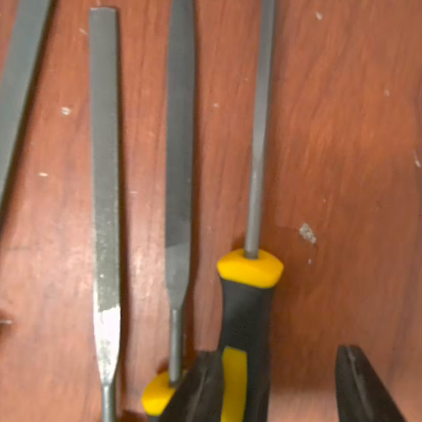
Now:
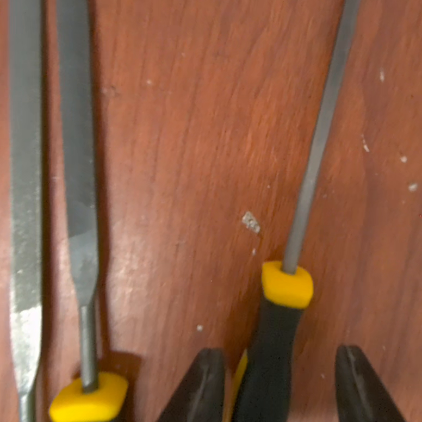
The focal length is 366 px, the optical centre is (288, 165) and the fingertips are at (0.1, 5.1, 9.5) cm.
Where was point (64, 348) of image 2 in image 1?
[140, 344]
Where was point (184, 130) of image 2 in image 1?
[246, 148]
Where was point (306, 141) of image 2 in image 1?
[361, 157]
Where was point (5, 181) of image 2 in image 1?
[89, 196]
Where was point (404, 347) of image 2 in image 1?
out of view
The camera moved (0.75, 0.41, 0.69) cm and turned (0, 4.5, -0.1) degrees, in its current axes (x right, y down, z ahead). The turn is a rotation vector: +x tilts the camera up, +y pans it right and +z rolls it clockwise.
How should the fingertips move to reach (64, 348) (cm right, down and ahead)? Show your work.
Same point in image 1: (140, 344)
Lens distortion: small
With the camera's turn undone = (140, 344) rotated by (0, -4.5, 0.1) degrees = (105, 350)
Shift in x = 105 − 64 = 41 px
Pixels from centre = 105 − 288 = -183 px
Depth = (focal length × move right − pixels from centre × move ahead) ÷ shift = (366 × 0.75 − (-183) × 0.69) ÷ 41 = (274.5 − (-126.27)) ÷ 41 = 400.77 ÷ 41 = 9.8 cm
Right of the camera ≈ -6.0 cm
Down from the camera ≈ 4.6 cm
Offset = (right, down, depth) − fingertips = (-6.0, 4.6, 9.8) − (0.1, 5.1, 9.5) = (-6.1, -0.5, 0.3) cm
Would the fingertips close on that exact spot? no
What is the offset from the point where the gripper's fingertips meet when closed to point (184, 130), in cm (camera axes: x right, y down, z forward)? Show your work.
Same point in image 1: (246, 148)
Lens distortion: small
With the camera's turn undone = (246, 148) rotated by (0, -4.5, 0.1) degrees = (217, 148)
Shift in x = 217 − 184 = 33 px
Pixels from centre = 217 − 288 = -71 px
Depth = (focal length × move right − pixels from centre × move ahead) ÷ shift = (366 × 0.75 − (-71) × 0.69) ÷ 33 = (274.5 − (-48.99)) ÷ 33 = 323.49 ÷ 33 = 9.8 cm
Right of the camera = (x − centre x) × depth ÷ focal length = (184 − 288) × 9.8 ÷ 366 = -2.8 cm
Down from the camera = (y − centre y) × depth ÷ focal length = (130 − 165) × 9.8 ÷ 366 = -0.9 cm
Offset = (right, down, depth) − fingertips = (-2.8, -0.9, 9.8) − (0.1, 5.1, 9.5) = (-2.9, -6.0, 0.3) cm
Would the fingertips close on that exact spot? no
